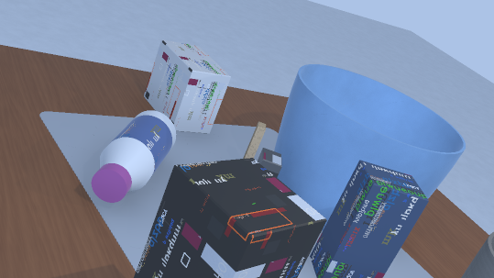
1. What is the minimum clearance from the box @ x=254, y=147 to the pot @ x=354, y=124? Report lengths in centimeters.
1.5 cm.
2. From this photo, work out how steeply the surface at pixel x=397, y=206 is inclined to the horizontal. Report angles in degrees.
90°.
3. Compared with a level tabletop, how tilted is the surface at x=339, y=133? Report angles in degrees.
86°.
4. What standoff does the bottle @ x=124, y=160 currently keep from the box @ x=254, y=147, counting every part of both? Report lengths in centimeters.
8.2 cm.
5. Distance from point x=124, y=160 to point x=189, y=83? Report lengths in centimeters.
18.1 cm.
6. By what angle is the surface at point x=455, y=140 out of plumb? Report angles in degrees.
3°.
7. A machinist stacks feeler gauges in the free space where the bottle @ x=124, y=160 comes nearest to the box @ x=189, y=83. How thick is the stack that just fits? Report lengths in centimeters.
7.3 cm.
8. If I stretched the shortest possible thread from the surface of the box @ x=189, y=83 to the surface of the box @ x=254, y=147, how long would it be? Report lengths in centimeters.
7.0 cm.
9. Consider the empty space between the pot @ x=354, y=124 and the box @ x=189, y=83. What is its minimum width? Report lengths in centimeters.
7.3 cm.
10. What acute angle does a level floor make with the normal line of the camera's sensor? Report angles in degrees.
22°.
